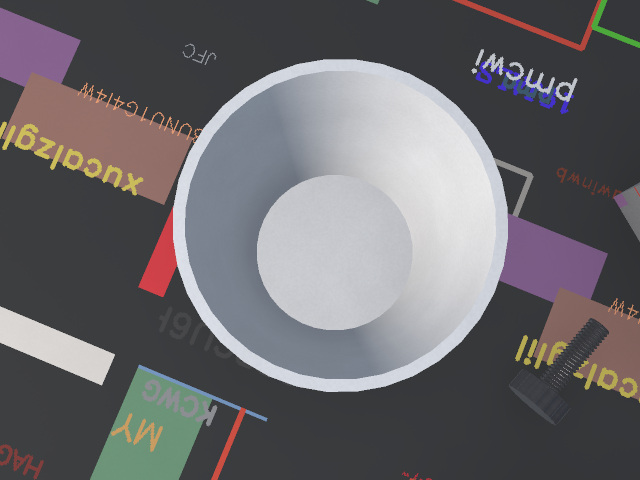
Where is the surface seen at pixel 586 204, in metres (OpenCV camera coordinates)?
(0.090, -0.012, 0.310)

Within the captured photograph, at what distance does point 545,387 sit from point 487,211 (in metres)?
0.080

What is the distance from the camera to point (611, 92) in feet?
1.032

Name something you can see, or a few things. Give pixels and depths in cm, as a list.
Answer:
- bolt (558, 374): 29.2 cm

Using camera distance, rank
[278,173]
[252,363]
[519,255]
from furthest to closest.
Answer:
[519,255]
[278,173]
[252,363]

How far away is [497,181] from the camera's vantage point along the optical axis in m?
0.227

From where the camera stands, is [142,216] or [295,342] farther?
[142,216]

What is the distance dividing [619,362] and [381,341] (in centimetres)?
9.3

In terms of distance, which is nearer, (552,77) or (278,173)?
(278,173)

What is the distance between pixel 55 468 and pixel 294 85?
0.155 meters

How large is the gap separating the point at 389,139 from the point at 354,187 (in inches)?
1.73

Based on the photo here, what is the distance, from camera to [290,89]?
0.235 metres

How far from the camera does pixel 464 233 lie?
0.820ft

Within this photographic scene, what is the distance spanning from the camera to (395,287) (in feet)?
0.995

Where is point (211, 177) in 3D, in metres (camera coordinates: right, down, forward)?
(-0.028, -0.016, 0.241)

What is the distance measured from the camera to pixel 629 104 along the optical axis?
0.314 m

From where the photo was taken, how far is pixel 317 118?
25.8cm

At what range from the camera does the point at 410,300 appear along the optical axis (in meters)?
0.285
